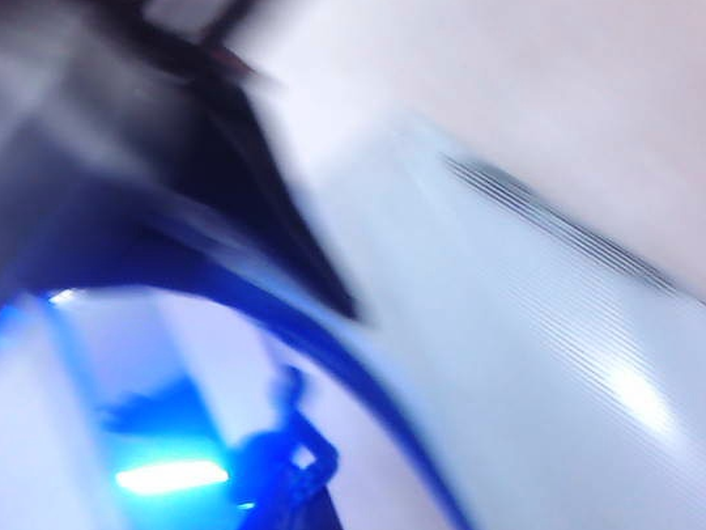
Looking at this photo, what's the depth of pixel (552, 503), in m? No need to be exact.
0.32 metres
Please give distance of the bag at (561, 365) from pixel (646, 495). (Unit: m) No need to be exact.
0.08 metres
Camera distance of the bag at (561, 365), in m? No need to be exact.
0.33 metres
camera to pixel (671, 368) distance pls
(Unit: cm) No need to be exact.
32 centimetres
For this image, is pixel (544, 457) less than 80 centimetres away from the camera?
yes
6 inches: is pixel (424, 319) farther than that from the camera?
yes
